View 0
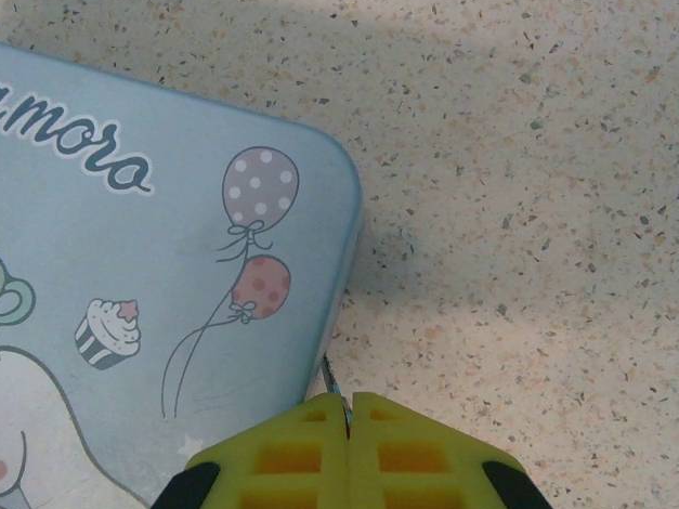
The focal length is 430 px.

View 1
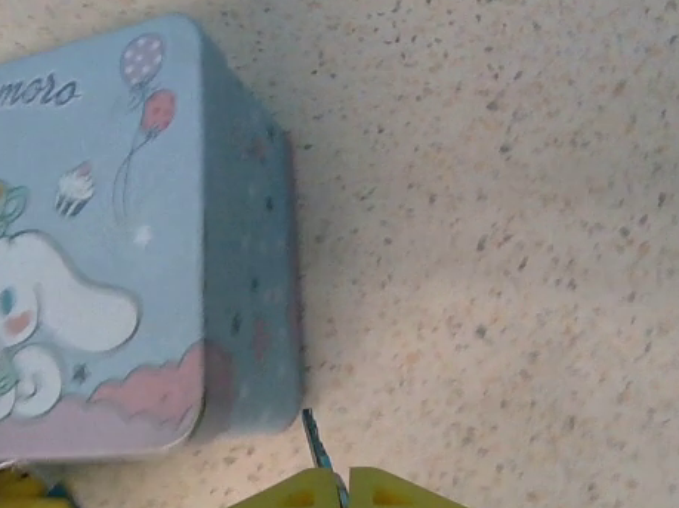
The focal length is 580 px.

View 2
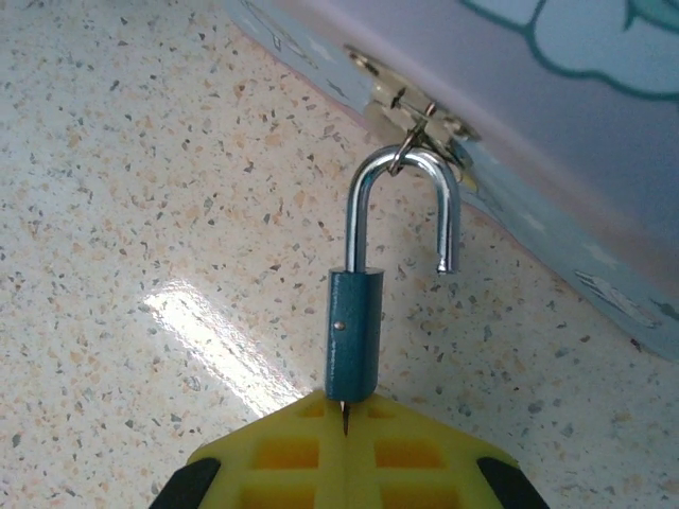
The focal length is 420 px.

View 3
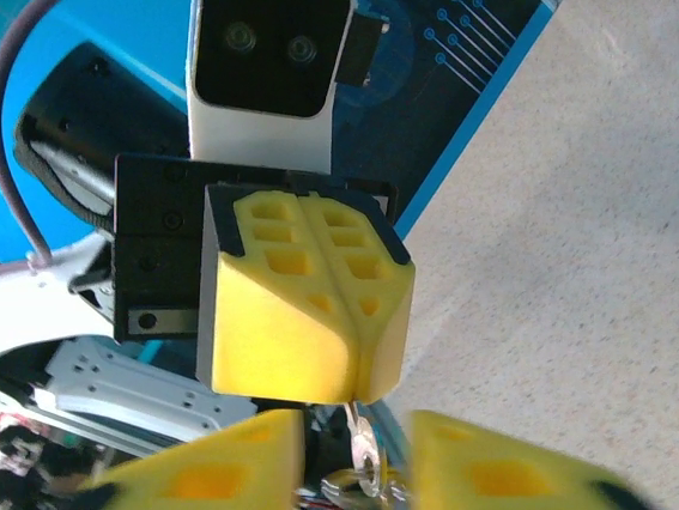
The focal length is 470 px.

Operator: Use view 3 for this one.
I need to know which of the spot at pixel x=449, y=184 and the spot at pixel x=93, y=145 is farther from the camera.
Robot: The spot at pixel x=449, y=184.
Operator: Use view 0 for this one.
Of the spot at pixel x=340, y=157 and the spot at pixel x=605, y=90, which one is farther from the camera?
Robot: The spot at pixel x=605, y=90.
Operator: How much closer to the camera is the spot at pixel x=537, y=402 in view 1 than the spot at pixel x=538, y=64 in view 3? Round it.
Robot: 0.49 m.
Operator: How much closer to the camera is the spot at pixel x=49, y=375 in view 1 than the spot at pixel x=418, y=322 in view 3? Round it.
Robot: 0.44 m.
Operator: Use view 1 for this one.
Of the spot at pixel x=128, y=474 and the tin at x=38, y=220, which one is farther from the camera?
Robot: The spot at pixel x=128, y=474.
